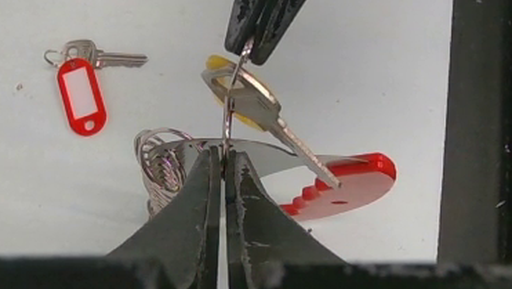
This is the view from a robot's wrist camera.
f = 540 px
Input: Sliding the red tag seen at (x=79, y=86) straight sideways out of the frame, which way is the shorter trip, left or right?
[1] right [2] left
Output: 2
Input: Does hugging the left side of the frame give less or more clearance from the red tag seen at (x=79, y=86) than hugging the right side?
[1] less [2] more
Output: 1
